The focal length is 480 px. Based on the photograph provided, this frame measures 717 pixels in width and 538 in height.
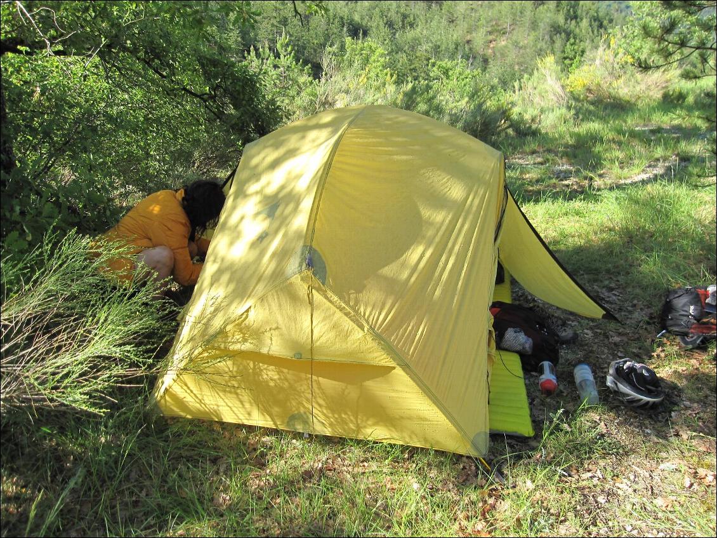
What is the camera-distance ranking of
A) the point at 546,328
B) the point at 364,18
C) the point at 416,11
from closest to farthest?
the point at 546,328 → the point at 364,18 → the point at 416,11

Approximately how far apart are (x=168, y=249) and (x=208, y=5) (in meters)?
1.58

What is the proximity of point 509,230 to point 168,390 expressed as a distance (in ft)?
9.40

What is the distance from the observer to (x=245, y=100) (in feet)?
16.9

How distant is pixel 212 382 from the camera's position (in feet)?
8.53

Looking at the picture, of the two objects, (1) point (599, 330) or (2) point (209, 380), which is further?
(1) point (599, 330)

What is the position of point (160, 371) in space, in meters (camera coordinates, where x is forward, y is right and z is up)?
(2.52, -1.05, -0.54)

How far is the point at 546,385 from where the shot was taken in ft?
10.1

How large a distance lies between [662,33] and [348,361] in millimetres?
4846

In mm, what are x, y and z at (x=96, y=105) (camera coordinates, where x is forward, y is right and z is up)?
(3961, -2178, 1357)

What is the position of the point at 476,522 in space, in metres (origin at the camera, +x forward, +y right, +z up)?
(2.26, 0.56, -1.20)

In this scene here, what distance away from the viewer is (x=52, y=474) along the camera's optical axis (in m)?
2.29

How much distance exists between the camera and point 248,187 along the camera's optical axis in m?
3.09

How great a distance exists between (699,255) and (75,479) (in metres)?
5.12

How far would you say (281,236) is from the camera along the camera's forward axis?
2.64 m

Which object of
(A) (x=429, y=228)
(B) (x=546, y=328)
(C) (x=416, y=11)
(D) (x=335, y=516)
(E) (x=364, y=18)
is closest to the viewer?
(D) (x=335, y=516)

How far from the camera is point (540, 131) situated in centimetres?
955

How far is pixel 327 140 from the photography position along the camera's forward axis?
296 cm

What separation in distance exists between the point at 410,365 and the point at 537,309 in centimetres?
200

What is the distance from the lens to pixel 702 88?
10781mm

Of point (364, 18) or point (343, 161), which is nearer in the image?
point (343, 161)

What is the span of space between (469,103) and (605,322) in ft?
20.0

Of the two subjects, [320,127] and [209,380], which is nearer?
[209,380]
